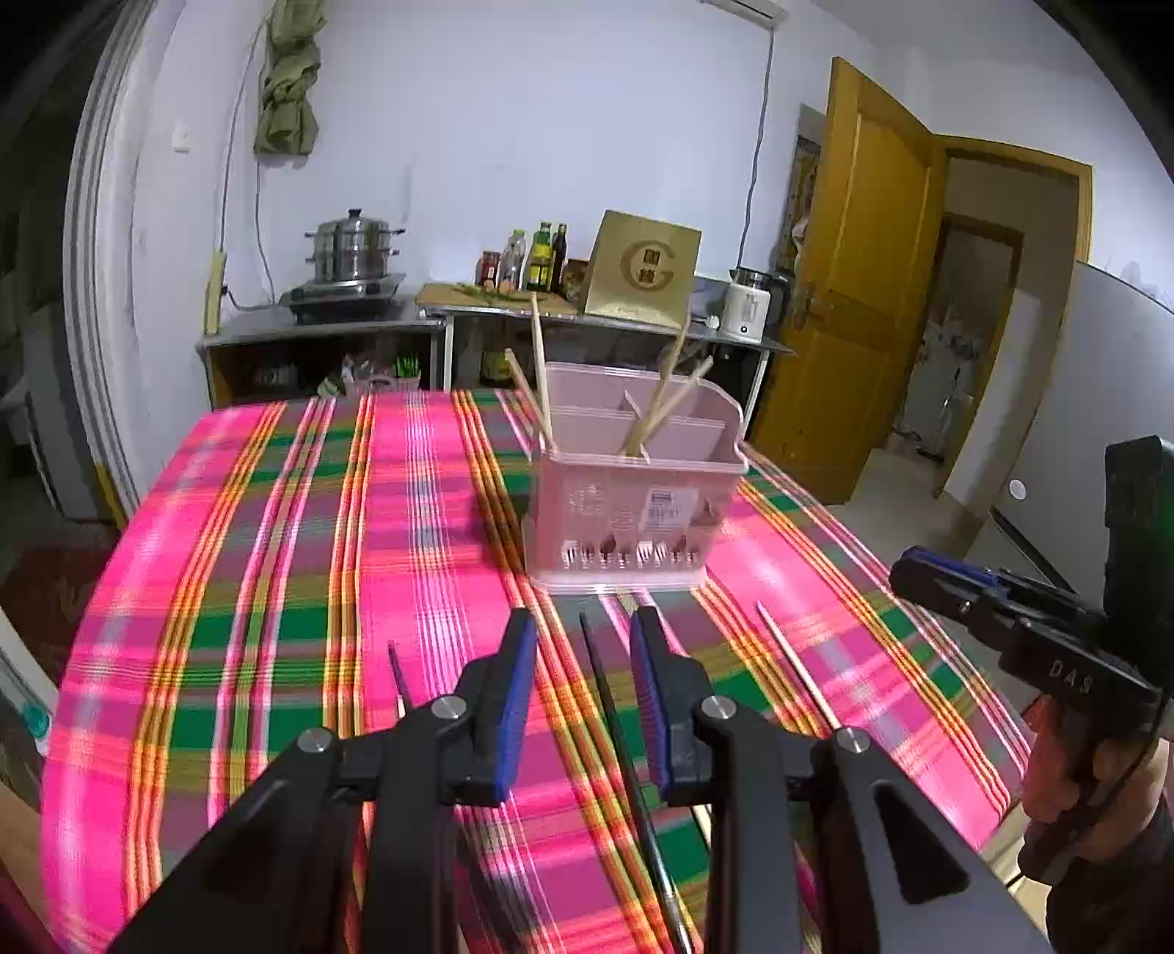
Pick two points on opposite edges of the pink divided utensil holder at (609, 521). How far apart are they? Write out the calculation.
Actual size ~ 14.2 cm
Edges: (531, 474), (731, 496)
Size in the image = sqrt((731 - 531)**2 + (496 - 474)**2) = 201 px
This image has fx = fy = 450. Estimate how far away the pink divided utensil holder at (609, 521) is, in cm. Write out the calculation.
Depth = focal length * actual size / size in the image = 450 * 14.2 / 201 = 31.8 cm
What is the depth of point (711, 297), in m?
1.43
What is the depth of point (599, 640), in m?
0.30
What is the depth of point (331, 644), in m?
0.25
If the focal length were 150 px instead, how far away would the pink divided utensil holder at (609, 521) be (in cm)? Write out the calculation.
Depth = focal length * actual size / size in the image = 150 * 14.2 / 201 = 10.6 cm
